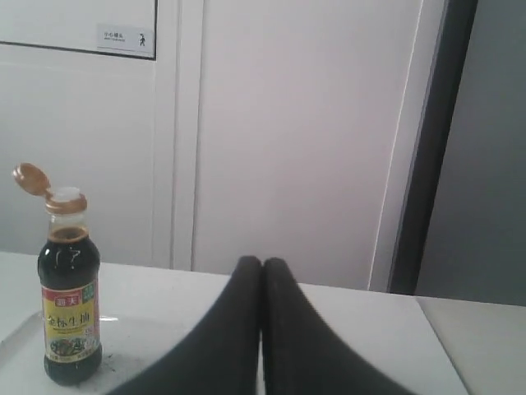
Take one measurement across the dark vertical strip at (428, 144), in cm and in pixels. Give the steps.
True size ≈ 6.7 cm
Edges: (418, 143), (444, 148)
Size in pixels = √((444 − 418)² + (148 − 143)²) = 26 px
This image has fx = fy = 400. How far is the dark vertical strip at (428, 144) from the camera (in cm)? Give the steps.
Distance from the camera = focal length × true size ÷ size in pixels = 400 × 6.7 ÷ 26 = 103.1 cm
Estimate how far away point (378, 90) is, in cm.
106.8
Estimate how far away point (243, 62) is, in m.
1.06
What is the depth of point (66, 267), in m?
0.46
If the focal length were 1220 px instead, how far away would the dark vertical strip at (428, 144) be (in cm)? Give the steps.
Distance from the camera = focal length × true size ÷ size in pixels = 1220 × 6.7 ÷ 26 = 314.4 cm
